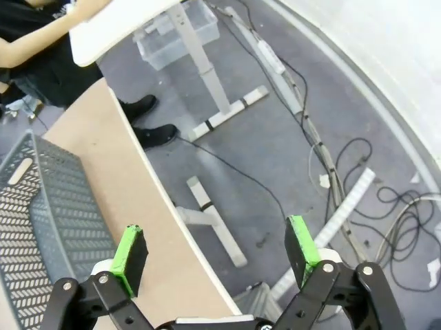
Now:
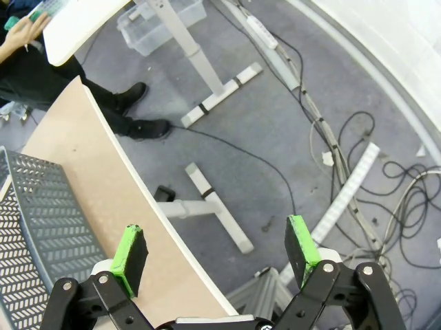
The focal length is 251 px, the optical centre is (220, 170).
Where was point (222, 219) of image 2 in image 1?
[218, 232]
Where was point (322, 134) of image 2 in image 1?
[321, 158]
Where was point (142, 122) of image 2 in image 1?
[150, 130]
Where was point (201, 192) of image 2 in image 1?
[200, 205]
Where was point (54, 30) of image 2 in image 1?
[80, 34]
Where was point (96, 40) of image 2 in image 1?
[111, 49]
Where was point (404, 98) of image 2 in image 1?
[401, 127]
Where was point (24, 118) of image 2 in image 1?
[32, 117]
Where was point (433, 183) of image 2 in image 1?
[426, 209]
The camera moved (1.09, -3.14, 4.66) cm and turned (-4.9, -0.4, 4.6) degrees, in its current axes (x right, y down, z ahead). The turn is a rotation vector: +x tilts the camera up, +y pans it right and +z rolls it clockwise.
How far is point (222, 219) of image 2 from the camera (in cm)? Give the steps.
Same point in image 1: (218, 232)
Lens distortion: small
Without the rotation = (218, 232) rotated by (4.9, 0.4, -4.6) degrees = (224, 210)
Parallax in y = 210 − 219 = -9 px, too small to triangulate
Depth ≈ 115.6 cm
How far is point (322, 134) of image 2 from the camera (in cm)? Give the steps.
Same point in image 1: (321, 158)
Lens distortion: too large to triangulate
Depth ≈ 111.5 cm
